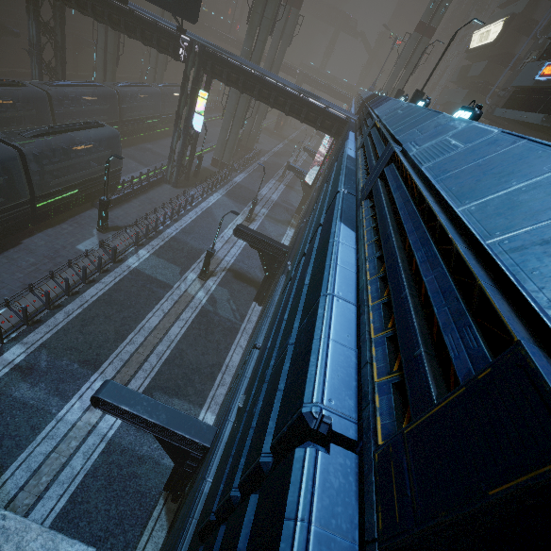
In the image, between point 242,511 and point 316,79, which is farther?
point 316,79

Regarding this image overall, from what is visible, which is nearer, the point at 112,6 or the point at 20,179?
the point at 20,179

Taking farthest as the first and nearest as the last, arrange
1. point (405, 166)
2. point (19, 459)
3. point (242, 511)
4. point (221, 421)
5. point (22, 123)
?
point (22, 123), point (19, 459), point (221, 421), point (405, 166), point (242, 511)

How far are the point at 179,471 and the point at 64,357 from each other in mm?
7723

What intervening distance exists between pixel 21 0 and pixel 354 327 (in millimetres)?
53971

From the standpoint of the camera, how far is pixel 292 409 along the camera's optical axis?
2.57m

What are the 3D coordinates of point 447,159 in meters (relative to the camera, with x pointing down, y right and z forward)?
(-1.40, 2.08, 3.65)

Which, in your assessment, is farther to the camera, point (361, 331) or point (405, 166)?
point (405, 166)

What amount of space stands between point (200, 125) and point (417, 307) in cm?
2797

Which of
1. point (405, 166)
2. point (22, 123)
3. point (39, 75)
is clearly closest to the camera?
point (405, 166)

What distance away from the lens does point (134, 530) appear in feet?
33.3

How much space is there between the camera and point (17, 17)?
3486cm

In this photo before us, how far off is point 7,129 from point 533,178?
3002 cm

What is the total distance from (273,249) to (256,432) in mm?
15442

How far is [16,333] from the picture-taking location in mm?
13510

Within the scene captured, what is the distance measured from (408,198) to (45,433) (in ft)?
47.2

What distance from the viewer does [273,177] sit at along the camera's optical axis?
141ft

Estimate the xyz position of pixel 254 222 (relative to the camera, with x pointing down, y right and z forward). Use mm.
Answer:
(-5376, -2155, 30453)

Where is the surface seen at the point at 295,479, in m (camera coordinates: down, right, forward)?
(1.28, 0.13, 1.89)

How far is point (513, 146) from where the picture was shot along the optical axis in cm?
300

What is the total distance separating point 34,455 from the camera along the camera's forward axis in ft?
34.9

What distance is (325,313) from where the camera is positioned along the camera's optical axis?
3.25m

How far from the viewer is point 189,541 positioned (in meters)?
5.99
